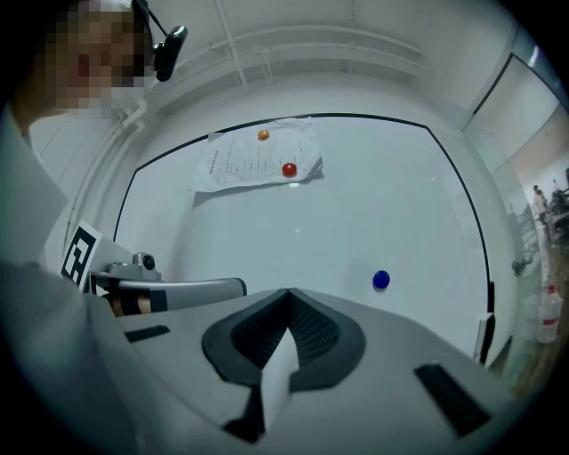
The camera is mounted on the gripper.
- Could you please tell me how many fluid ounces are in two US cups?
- There are 16 US fluid ounces in two US cups.
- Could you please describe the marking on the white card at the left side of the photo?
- A black-and-white square marker pattern
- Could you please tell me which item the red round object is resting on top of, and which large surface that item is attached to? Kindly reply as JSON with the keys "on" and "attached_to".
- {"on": "sheet of paper", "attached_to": "whiteboard"}
- If you measured from the camera, would point (379, 254) or point (194, 202) be closer?
- point (379, 254)
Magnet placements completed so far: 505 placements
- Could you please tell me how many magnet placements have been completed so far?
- 505 placements
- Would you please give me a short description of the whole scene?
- A wide-angle view looks past a grey gripper towards a whiteboard with a dark frame. A sheet of paper is held up on the board by round magnets, and another round magnet sits lower down. Someone with a pixelated face is at the upper left, and there is a pale wall with pipes behind the board.
